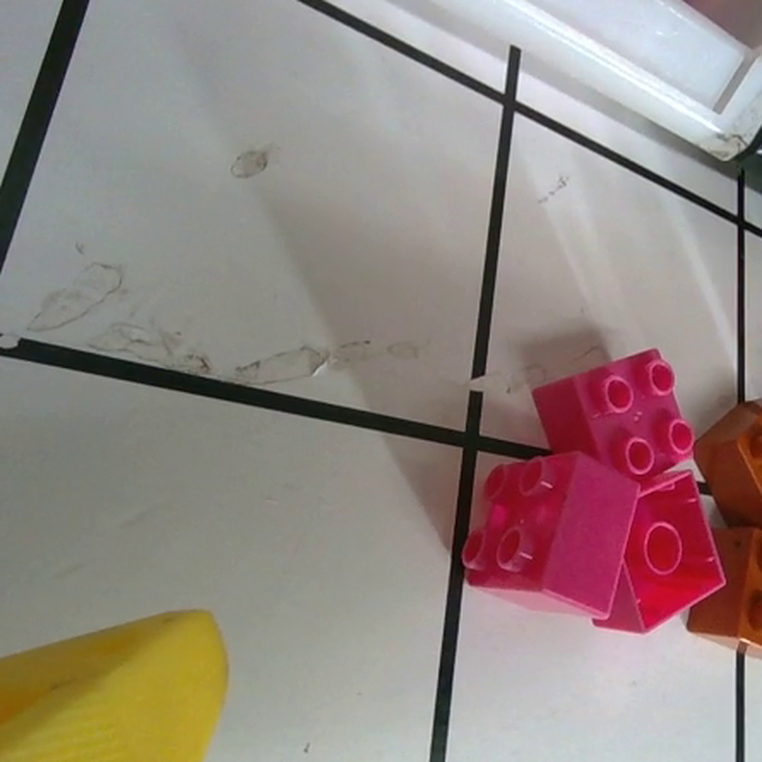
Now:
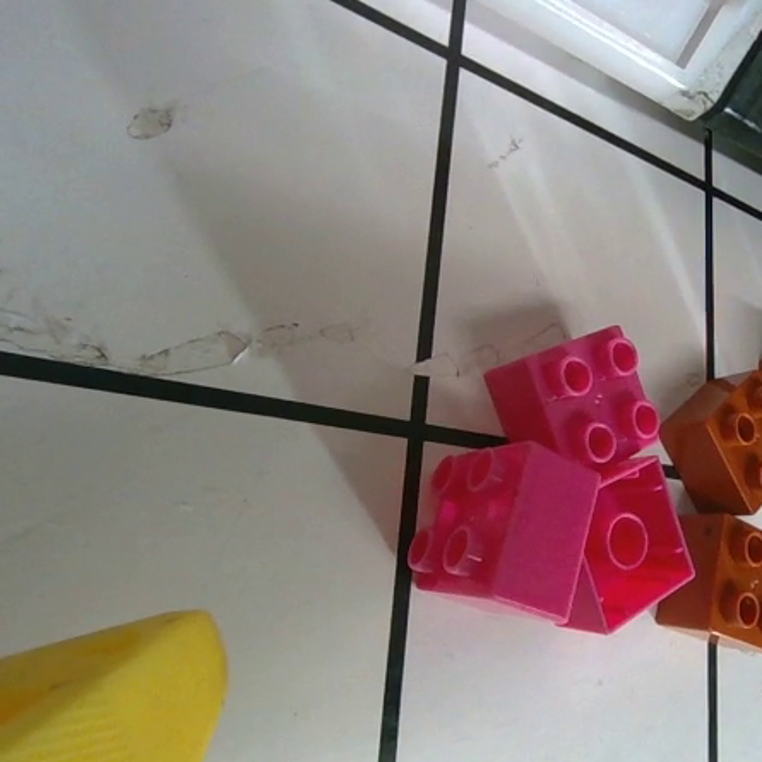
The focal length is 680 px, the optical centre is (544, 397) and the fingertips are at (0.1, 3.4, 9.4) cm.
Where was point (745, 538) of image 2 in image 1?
out of view
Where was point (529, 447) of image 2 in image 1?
[577, 457]
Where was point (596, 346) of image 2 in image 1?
[637, 367]
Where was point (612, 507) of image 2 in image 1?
[649, 516]
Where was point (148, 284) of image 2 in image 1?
[244, 304]
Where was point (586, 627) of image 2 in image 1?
[624, 627]
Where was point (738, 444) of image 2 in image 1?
out of view
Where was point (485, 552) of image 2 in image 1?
[535, 550]
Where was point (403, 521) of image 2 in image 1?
[457, 523]
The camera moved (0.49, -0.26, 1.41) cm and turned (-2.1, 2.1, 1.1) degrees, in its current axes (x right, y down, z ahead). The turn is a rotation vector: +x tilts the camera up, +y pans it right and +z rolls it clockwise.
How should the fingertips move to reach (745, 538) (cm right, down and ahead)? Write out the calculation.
In image 1: out of view, so can't triangulate
Depth by eye ≈ 17.8 cm
Right of the camera = (x − centre x) × depth / focal length = (745 − 544) × 17.8 / 680 = 5.3 cm
Down from the camera = (y − centre y) × depth / focal length = (538 − 397) × 17.8 / 680 = 3.7 cm
Offset = (right, down, depth) − fingertips = (5.3, 3.7, 17.8) − (0.1, 3.4, 9.4) = (5.2, 0.3, 8.4) cm
If I closed now, would that point be between the fingertips? no
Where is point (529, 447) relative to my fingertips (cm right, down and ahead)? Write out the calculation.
In image 1: (577, 457)
Lens distortion: small
Corrected for the turn = (577, 457) rotated by (2.1, -2.1, -1.1) degrees = (553, 431)
Parallax in x = 553 − 529 = 24 px
Pixels from centre = 553 − 544 = 9 px
Depth = (focal length × move right − pixels from centre × move ahead) / parallax = (680 × 0.49 − 9 × 1.41) / 24 = (333.2 − 12.69) / 24 = 320.51 / 24 = 13.4 cm
Right of the camera = (x − centre x) × depth / focal length = (529 − 544) × 13.4 / 680 = -0.3 cm
Down from the camera = (y − centre y) × depth / focal length = (447 − 397) × 13.4 / 680 = 1.0 cm
Offset = (right, down, depth) − fingertips = (-0.3, 1.0, 13.4) − (0.1, 3.4, 9.4) = (-0.4, -2.4, 4.0) cm
If I closed now, would that point be between the fingertips? no
